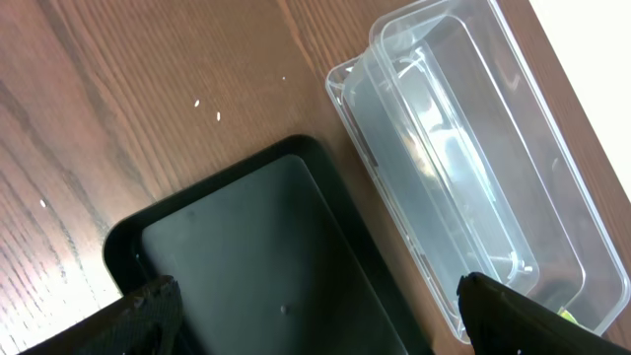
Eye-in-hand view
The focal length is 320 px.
Are my fingertips within 110 millimeters of the matte black tray @ 257,237? Answer in JSON.
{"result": false}
